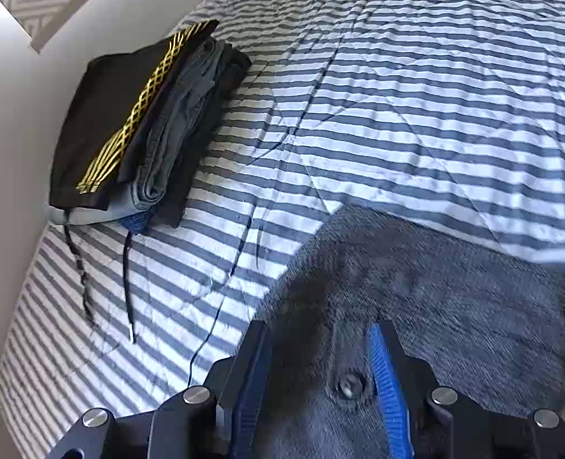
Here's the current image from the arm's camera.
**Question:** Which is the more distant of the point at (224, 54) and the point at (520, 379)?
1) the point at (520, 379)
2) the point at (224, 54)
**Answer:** 2

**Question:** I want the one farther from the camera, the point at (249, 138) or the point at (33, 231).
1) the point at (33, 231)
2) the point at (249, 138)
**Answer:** 1

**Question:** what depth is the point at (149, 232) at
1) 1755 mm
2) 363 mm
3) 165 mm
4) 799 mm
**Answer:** 2

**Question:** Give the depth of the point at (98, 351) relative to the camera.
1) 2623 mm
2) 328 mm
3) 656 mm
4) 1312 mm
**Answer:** 2

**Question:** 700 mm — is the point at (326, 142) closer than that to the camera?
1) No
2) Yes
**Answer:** 2

